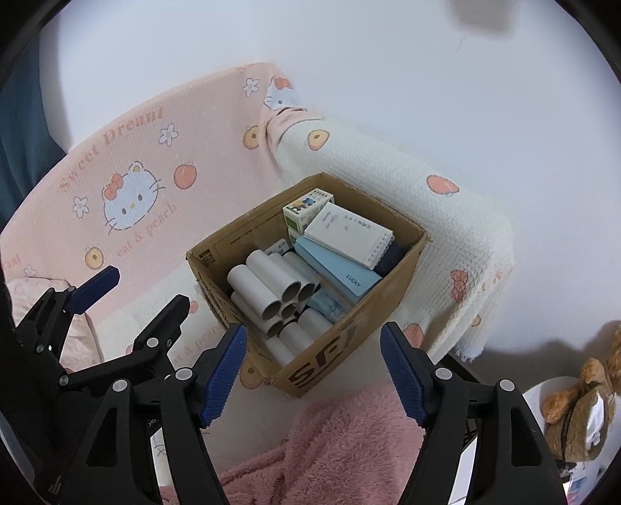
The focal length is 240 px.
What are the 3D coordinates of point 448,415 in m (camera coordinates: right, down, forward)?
(0.042, 0.048, 0.052)

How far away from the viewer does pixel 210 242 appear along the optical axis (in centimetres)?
38.6

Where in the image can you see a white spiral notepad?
[349, 235]

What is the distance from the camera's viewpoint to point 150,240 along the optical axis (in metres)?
0.536

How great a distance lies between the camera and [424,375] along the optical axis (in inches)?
2.91

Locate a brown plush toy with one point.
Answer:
(582,404)

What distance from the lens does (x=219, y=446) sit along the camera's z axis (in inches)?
12.26

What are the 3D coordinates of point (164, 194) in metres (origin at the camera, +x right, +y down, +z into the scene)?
(-0.398, -0.176, 0.548)

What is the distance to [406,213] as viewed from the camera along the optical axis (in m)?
0.323

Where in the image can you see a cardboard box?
(330, 361)

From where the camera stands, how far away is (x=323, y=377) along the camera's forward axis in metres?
0.368

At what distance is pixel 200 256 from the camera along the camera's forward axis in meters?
0.384

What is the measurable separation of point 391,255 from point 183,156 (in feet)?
1.859

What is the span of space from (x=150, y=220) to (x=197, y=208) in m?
0.143

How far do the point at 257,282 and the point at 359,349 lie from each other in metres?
0.212

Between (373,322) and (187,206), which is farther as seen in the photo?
(187,206)

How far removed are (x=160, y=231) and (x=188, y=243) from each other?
9.1 centimetres

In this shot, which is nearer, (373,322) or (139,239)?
(373,322)

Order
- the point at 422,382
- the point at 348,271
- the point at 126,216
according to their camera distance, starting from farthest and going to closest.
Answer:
1. the point at 126,216
2. the point at 348,271
3. the point at 422,382

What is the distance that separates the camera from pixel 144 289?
0.522 meters

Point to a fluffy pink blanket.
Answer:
[349,439]

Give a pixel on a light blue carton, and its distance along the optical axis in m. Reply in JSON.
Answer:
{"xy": [338, 264], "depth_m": 0.362}
